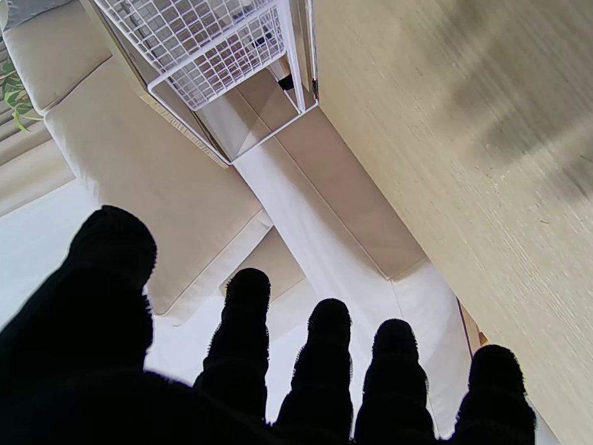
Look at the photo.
In camera coordinates, the spot at (386, 298) has a depth of 53.0 cm.
A string stretched from the spot at (127, 130) to the spot at (386, 298) would measure 48.8 cm.
The estimated depth of the spot at (167, 188) from the camera is 53.7 cm.
Looking at the spot at (543, 81) and the spot at (127, 130), the one further back is the spot at (127, 130).
